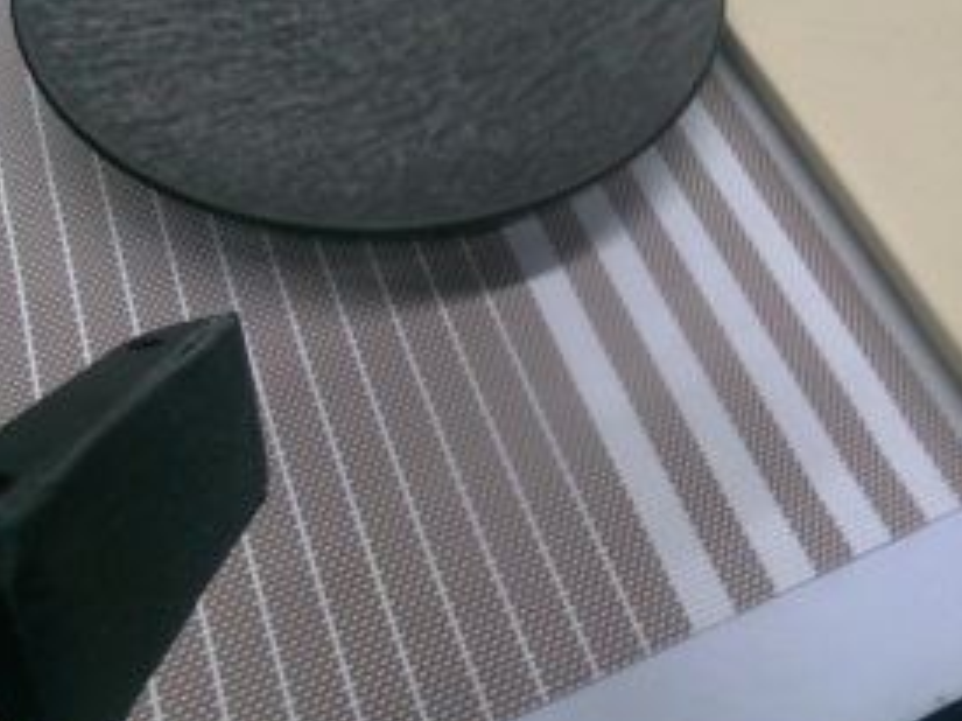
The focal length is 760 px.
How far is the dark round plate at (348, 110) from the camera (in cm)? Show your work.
Actual size ≈ 16.4 cm
Opposite edges: (57, 110), (680, 110)
Apparent size = 680 − 57 = 623 px
Depth = focal length × actual size ÷ apparent size = 760 × 16.4 ÷ 623 = 20.0 cm
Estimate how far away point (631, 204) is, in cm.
22.6
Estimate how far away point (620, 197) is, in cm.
22.7
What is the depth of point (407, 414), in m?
0.192
